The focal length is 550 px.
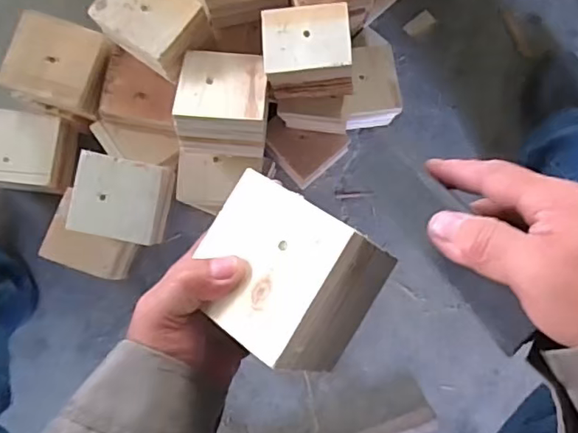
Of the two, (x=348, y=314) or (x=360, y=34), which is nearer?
(x=348, y=314)

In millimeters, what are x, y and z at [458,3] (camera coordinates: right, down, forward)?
(263, -331, 809)

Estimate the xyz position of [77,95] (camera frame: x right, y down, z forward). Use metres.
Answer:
(-0.238, -0.140, 0.654)

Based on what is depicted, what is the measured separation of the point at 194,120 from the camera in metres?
0.582

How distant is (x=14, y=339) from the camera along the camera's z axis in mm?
771

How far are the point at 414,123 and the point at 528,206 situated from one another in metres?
0.538

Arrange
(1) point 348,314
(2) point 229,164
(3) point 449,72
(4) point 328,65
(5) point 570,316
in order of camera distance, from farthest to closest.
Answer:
(3) point 449,72 → (2) point 229,164 → (4) point 328,65 → (1) point 348,314 → (5) point 570,316

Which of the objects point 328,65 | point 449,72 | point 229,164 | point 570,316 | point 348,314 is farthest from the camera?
point 449,72

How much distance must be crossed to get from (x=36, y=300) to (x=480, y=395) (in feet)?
2.023

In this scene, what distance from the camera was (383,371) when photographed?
0.777 m

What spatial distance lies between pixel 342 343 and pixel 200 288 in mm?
104

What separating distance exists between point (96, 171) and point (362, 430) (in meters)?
0.472

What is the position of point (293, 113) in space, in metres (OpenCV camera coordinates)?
(0.008, -0.126, 0.665)

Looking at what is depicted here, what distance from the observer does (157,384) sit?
1.110 ft

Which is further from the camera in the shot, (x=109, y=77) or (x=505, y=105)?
(x=505, y=105)

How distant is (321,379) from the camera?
77.5 centimetres

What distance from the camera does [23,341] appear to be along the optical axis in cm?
77.9

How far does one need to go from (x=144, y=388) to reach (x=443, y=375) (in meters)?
0.532

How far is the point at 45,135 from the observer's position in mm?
750

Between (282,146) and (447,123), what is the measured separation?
0.826 ft

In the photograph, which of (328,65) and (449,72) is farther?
(449,72)

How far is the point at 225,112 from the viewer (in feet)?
1.891

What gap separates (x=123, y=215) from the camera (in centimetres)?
64.9
